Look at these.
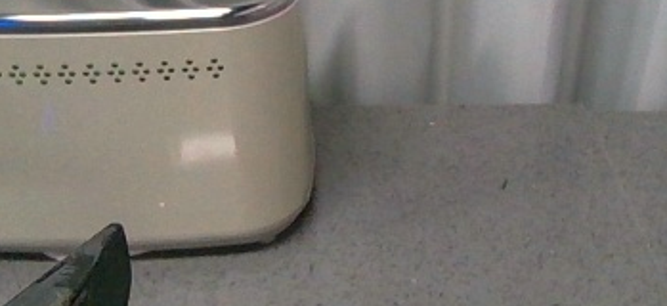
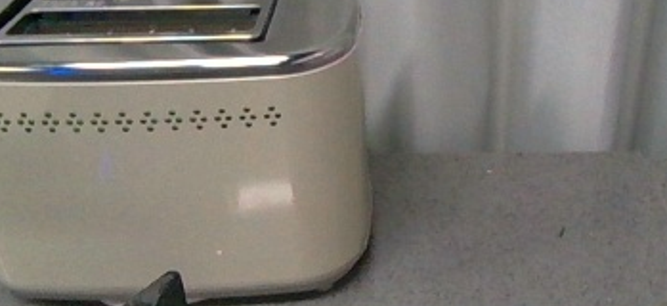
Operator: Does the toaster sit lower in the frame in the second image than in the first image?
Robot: Yes.
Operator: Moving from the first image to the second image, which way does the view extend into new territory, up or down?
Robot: Up.
